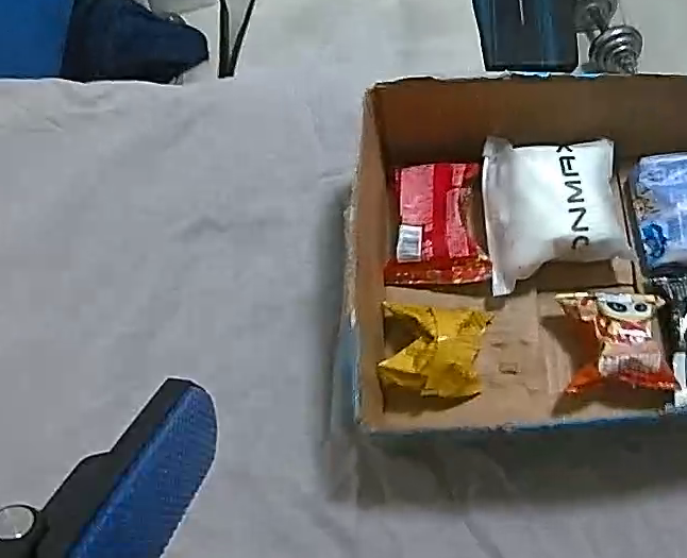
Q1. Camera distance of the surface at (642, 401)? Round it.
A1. Close to 43 cm.

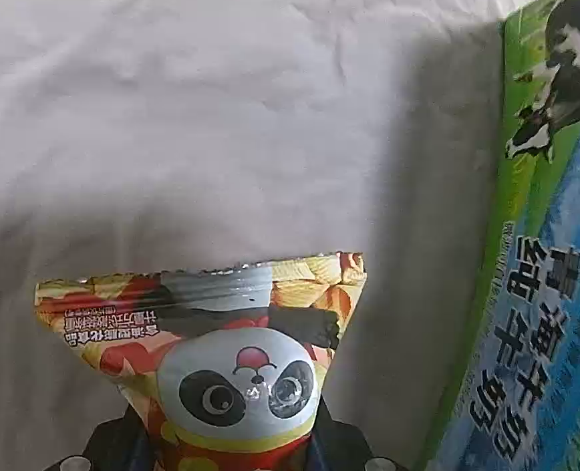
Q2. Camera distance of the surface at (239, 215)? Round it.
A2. Close to 14 cm.

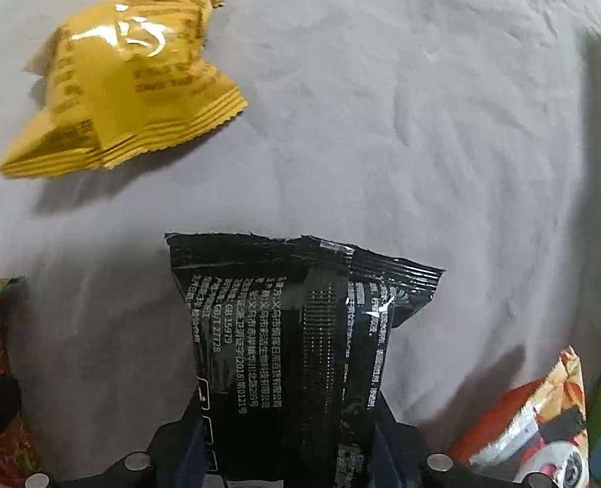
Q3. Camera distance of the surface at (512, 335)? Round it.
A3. Close to 10 cm.

